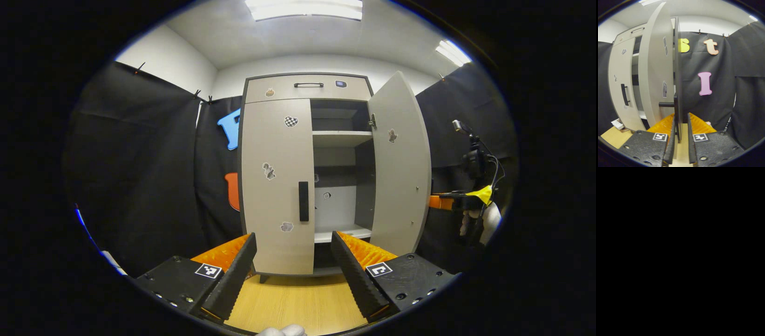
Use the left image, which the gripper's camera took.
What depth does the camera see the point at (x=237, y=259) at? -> From the lens, the point at (x=237, y=259) is about 87 mm away.
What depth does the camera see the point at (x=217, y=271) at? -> From the lens, the point at (x=217, y=271) is about 60 mm away.
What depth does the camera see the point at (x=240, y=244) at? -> From the lens, the point at (x=240, y=244) is about 118 mm away.
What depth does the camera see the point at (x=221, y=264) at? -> From the lens, the point at (x=221, y=264) is about 76 mm away.
